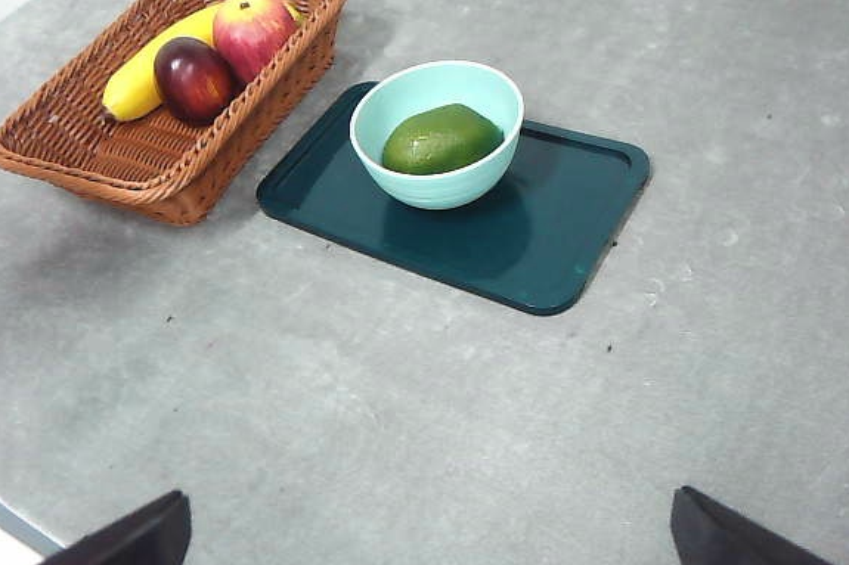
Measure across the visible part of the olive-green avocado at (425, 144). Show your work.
True span: about 8.2 cm
Edges: (383, 156), (494, 125)
Apparent span = sqrt((494 - 383)^2 + (156 - 125)^2) = 115 px
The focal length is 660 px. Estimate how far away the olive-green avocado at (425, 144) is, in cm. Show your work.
Depth = focal length * true span / apparent span = 660 * 8.2 / 115 = 47.1 cm
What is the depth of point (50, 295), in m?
0.50
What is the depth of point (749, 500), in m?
0.35
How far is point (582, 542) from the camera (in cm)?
34.6
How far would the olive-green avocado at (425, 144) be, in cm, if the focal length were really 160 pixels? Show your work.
Depth = focal length * true span / apparent span = 160 * 8.2 / 115 = 11.4 cm
